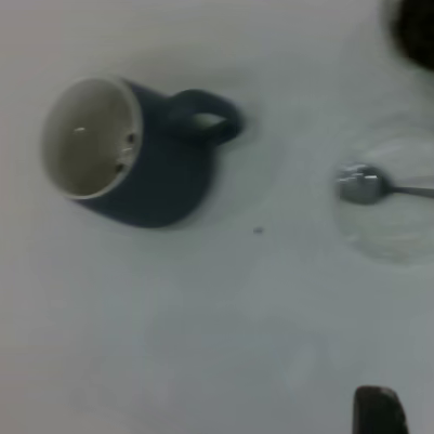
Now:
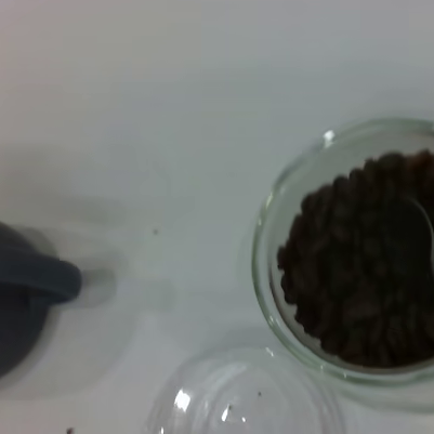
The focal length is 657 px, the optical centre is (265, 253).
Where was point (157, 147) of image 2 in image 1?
[263, 18]
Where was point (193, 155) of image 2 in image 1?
[294, 14]
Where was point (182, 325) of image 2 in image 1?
[322, 131]
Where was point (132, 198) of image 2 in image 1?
[254, 60]
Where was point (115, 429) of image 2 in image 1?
[292, 216]
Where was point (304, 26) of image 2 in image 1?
out of view
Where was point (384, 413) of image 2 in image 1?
out of view
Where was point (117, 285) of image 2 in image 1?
[262, 123]
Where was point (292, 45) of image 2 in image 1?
out of view
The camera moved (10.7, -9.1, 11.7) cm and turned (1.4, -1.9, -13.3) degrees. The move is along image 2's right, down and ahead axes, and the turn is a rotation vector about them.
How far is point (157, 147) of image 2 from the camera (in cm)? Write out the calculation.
Same point in image 1: (263, 18)
Lens distortion: small
Corrected for the turn = (263, 18) rotated by (-1.4, 1.9, 13.3) degrees = (336, 44)
Shift in x = 336 - 157 = 179 px
Pixels from centre = 336 - 265 = 71 px
Depth = (focal length * move right - pixels from centre * move ahead) / shift = (657 * 10.7 - 71 * 11.7) / 179 = (7029.9 - 830.7) / 179 = 6199.2 / 179 = 34.6 cm
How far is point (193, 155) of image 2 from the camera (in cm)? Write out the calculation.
Same point in image 1: (294, 14)
Lens distortion: small
Corrected for the turn = (294, 14) rotated by (-1.4, 1.9, 13.3) degrees = (367, 47)
Shift in x = 367 - 193 = 174 px
Pixels from centre = 367 - 265 = 102 px
Depth = (focal length * move right - pixels from centre * move ahead) / shift = (657 * 10.7 - 102 * 11.7) / 174 = (7029.9 - 1193.4) / 174 = 5836.5 / 174 = 33.5 cm
